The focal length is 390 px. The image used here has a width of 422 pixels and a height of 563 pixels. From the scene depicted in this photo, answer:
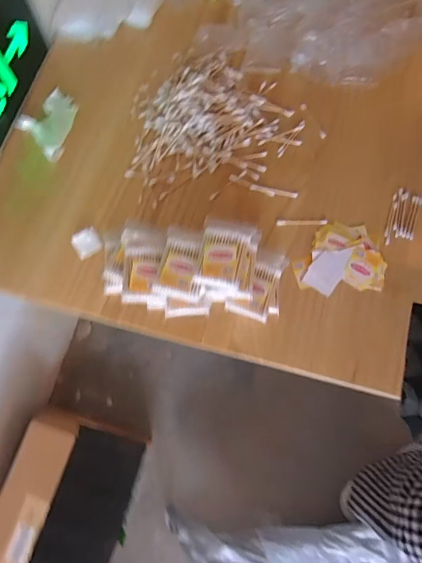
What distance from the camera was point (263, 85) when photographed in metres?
0.67

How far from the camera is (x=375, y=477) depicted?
819mm

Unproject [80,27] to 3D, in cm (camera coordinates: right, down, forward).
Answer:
(-27.8, -54.3, 83.6)

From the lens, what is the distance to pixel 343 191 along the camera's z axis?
2.066 feet

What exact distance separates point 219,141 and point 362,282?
0.30 metres

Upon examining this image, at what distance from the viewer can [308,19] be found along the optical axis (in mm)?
683

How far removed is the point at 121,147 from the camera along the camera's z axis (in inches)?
27.09

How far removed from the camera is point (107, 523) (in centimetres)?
83.1

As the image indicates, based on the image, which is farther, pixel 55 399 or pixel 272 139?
pixel 55 399

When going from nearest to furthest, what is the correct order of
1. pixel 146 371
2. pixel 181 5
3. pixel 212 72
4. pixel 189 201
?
1. pixel 189 201
2. pixel 212 72
3. pixel 181 5
4. pixel 146 371

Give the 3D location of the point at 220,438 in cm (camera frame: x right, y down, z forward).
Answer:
(2.5, 39.7, 98.4)

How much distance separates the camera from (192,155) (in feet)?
2.00

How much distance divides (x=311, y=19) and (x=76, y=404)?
978 mm

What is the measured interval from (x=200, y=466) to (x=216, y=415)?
0.410 ft

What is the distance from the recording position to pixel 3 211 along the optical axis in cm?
60.4

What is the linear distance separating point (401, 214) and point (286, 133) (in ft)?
0.71

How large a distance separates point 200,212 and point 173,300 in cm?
16.3

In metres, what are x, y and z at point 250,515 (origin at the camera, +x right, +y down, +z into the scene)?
(0.091, 0.545, 0.910)

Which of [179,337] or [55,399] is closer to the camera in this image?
[179,337]

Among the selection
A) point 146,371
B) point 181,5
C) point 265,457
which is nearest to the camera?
point 181,5

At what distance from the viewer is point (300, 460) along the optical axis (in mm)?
944

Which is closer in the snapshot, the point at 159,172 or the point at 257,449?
the point at 159,172

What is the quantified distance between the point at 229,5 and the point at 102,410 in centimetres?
94.2
